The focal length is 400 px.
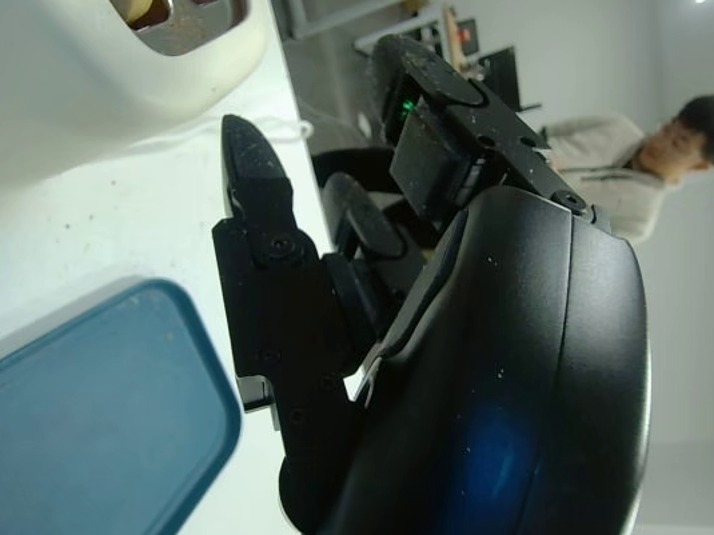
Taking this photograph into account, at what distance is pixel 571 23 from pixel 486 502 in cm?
391.5

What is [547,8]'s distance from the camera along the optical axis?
3.096m

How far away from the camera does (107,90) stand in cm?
11.0

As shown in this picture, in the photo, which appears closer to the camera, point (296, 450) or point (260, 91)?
point (296, 450)

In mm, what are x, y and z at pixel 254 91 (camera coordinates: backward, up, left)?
(-447, 193, 113)

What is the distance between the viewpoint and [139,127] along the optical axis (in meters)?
0.125

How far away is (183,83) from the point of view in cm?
12.9

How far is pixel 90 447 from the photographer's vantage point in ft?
0.756

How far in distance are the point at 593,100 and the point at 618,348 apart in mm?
3743

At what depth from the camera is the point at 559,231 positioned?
2.89 inches

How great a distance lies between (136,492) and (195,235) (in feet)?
0.625

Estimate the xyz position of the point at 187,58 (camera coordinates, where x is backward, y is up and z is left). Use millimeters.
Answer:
(-132, 68, 55)

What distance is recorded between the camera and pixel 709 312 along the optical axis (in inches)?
115.06

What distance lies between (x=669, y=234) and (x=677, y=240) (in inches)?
2.96

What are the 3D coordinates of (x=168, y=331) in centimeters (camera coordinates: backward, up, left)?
(-29.4, -4.7, 13.8)

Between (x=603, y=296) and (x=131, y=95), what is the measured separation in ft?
0.415

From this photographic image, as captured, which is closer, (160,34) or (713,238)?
(160,34)

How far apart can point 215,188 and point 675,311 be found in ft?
12.083

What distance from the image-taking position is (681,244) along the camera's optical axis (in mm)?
2921

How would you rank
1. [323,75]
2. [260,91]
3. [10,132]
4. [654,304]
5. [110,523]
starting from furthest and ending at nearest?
[654,304]
[323,75]
[260,91]
[110,523]
[10,132]

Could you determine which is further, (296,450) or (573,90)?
(573,90)

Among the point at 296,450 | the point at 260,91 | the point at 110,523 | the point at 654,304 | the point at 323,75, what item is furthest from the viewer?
the point at 654,304

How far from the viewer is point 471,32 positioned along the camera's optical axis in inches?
129.22
